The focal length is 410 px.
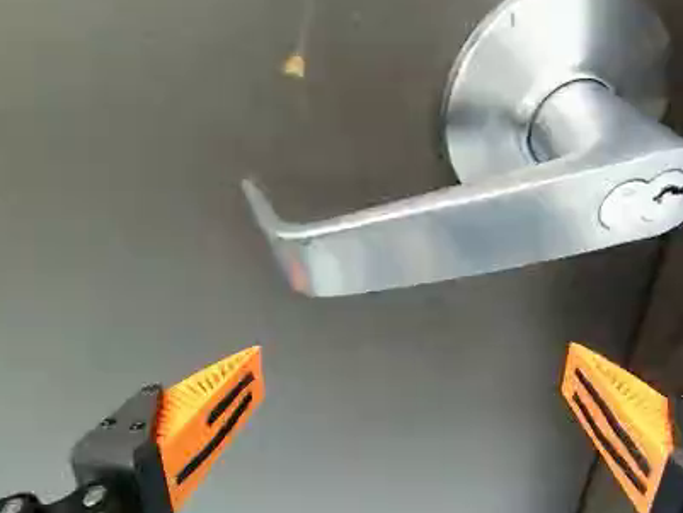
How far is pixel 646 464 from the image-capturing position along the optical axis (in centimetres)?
11.0

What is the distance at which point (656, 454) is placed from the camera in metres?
0.105

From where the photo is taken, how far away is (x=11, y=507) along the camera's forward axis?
113 millimetres

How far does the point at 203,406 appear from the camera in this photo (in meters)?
0.147

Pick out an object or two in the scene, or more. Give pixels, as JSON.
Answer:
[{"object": "lever", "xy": [474, 225]}]

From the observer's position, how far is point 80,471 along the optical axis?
0.118 metres

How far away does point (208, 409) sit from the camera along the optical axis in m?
0.149

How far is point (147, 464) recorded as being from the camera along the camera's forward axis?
0.121m
